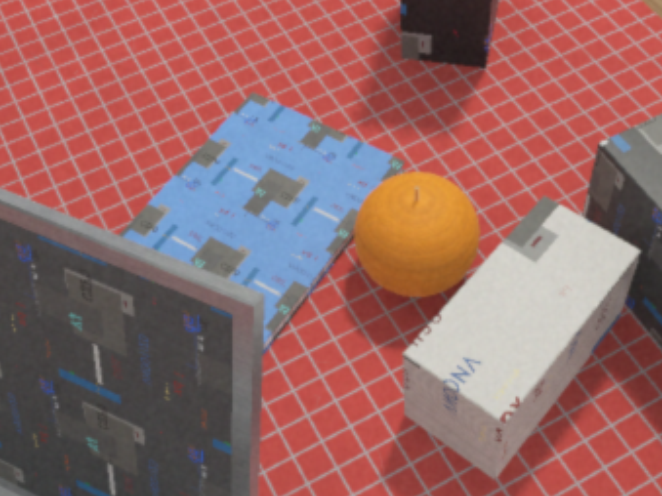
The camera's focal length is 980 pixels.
Does point <551, 319> sit beyond the 0.9 metres mark from the camera? Return JSON.
Answer:
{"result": false}
Estimate the distance from the camera to the book at <266, 204>. [m] Return JSON.
Answer:
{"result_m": 0.635}
At what distance from the camera does point <616, 32> appear? [m] Return JSON.
Answer:
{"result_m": 0.716}
When you look at this picture and think about how far things are from the camera, which would you say is nearer, point <537, 217> or point <414, 28>? Return JSON.
Answer:
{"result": "point <537, 217>"}
For this image, determine the depth of point <329, 71>. [m] Return JSON.
Answer:
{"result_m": 0.713}
depth of point <293, 420>
[m] Return JSON.
Answer:
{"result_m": 0.558}
How far from point <293, 420> is the book at <266, 204>? [m] Return JSON.
Answer:
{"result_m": 0.149}
